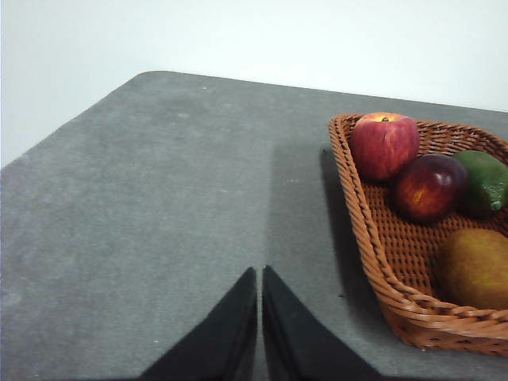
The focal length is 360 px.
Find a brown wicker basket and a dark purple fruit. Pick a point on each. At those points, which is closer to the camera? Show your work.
Brown wicker basket: pixel (373, 263), depth ≈ 21.2 cm
Dark purple fruit: pixel (429, 186), depth ≈ 31.2 cm
Comparison: 21.2 < 31.2
Answer: brown wicker basket
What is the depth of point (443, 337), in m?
0.220
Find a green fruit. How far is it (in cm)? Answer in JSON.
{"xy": [484, 181], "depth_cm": 33.1}
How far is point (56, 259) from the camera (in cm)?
27.1
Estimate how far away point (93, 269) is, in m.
0.267
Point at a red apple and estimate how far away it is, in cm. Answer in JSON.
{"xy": [385, 144], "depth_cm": 35.6}
